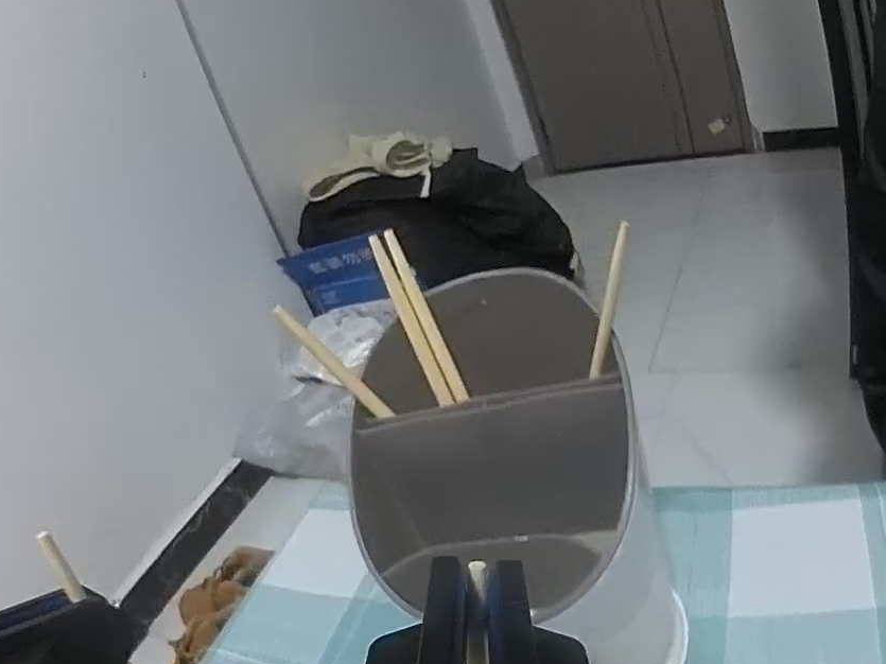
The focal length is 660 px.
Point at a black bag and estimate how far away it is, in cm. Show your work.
Position in the image: (482, 213)
Edges: (300, 228), (554, 211)
Apparent size = sqrt((554 - 300)^2 + (228 - 211)^2) = 255 px
Physical size: about 56.0 cm
Depth = focal length * physical size / apparent size = 660 * 56.0 / 255 = 144.9 cm
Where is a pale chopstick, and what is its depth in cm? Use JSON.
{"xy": [334, 367], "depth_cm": 25.5}
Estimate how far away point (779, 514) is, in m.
0.334
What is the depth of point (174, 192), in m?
1.131
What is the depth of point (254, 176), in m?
1.315
